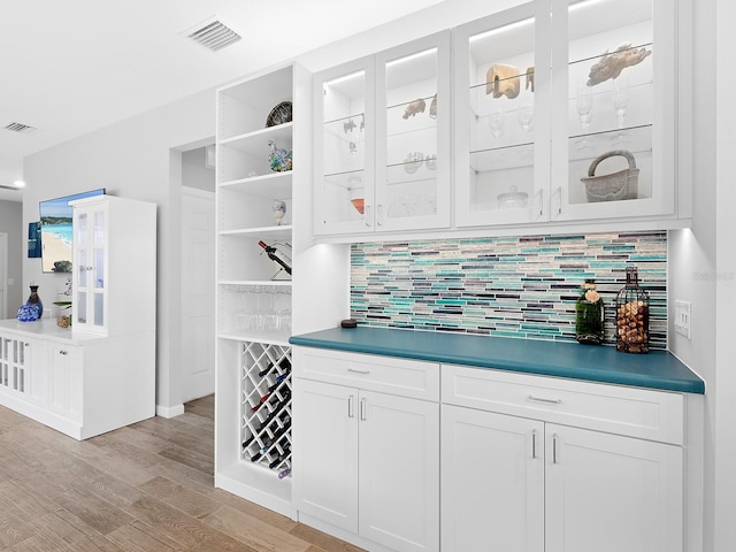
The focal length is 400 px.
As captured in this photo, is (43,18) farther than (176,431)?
No

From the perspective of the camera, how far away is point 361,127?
6.86 feet

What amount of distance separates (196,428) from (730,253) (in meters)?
3.49

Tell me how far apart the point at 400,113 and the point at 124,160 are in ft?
10.2

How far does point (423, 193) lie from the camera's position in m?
1.92

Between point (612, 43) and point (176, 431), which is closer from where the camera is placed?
point (612, 43)

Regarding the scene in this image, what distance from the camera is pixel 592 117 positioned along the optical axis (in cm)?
157

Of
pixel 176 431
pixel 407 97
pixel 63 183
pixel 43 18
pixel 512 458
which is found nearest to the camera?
pixel 512 458

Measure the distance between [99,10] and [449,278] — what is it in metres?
2.48

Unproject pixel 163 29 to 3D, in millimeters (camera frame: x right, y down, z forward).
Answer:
(-1245, -1504, 2443)

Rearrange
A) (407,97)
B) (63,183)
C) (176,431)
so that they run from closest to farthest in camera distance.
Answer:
(407,97)
(176,431)
(63,183)

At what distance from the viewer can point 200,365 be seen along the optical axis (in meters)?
4.01

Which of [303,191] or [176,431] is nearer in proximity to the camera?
[303,191]

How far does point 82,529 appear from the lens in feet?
6.49

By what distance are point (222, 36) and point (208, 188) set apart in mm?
1816

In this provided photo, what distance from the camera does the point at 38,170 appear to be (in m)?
4.79

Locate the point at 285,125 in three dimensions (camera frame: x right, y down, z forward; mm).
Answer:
(-441, -805, 2148)

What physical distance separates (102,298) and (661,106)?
378cm

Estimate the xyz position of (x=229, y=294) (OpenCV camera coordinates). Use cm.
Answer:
(-84, 12, 243)

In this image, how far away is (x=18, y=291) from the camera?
7555 millimetres

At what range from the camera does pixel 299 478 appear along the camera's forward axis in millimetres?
2012

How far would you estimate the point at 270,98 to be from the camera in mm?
2510

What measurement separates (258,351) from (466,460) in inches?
58.6
